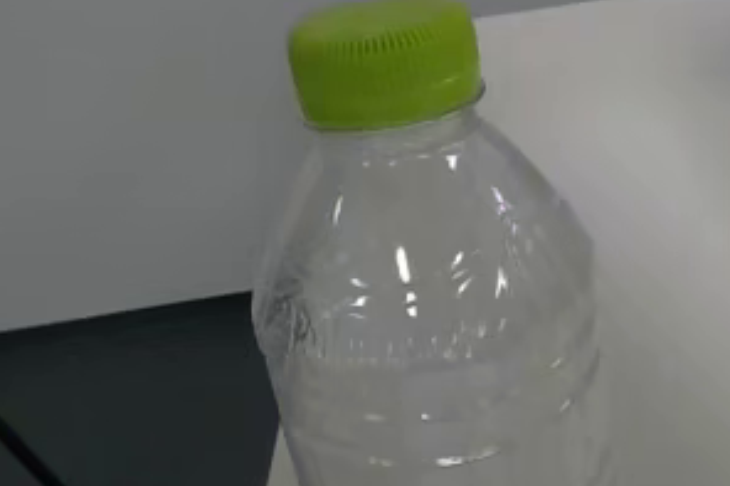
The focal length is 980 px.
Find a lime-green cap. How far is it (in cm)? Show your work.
Pixel: (405, 57)
Edges: (295, 79), (478, 47)
Span in the image = √((478 − 295)² + (79 − 47)²) = 186 px
Physical span ≈ 3.0 cm
Depth = focal length × physical span / span in the image = 980 × 3.0 / 186 = 15.8 cm
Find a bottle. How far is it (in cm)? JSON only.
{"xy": [430, 341], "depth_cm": 15.7}
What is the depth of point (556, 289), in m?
0.167
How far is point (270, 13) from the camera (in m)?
1.672
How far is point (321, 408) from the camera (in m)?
0.165
